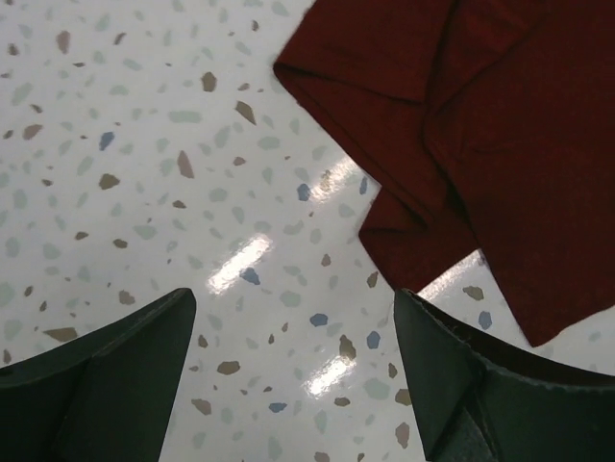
The distance separating the maroon cloth at (475,105) from the fingertips is twenty-seven centimetres.
